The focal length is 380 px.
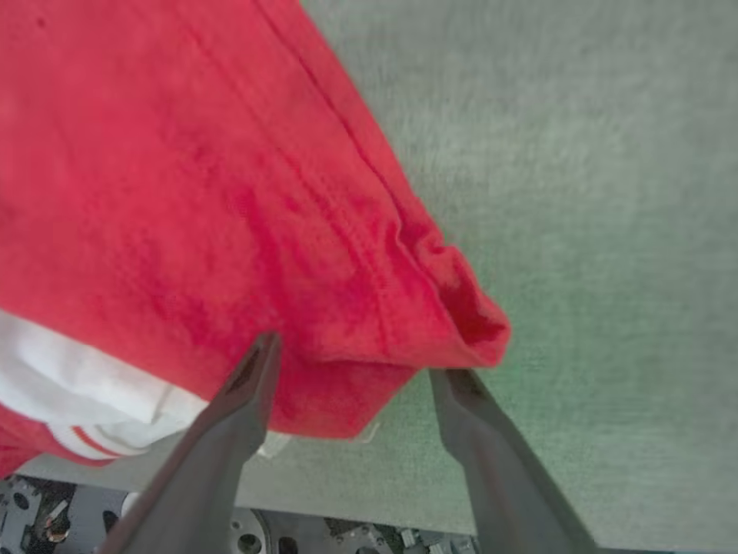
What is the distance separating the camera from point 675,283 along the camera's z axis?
96 millimetres

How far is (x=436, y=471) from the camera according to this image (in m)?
0.13

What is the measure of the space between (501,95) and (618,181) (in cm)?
3.4

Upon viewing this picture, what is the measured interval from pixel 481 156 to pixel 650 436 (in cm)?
9.0

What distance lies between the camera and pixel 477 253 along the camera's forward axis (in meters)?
0.10

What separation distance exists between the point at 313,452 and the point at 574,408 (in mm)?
84

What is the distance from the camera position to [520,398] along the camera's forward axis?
4.36 inches

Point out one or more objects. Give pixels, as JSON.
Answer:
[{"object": "garment", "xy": [126, 193]}]

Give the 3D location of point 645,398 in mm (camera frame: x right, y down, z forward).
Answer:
(74, 32, 105)

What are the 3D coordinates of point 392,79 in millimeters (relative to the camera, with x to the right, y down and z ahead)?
(5, -46, 90)

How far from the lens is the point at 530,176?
93 millimetres

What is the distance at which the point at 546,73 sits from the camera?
0.279 ft

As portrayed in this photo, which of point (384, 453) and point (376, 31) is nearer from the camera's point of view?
point (376, 31)

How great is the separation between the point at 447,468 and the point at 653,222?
9.4 cm

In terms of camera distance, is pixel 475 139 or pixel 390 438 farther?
pixel 390 438

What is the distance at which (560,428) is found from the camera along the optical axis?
0.11 meters

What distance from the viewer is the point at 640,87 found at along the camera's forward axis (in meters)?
0.08
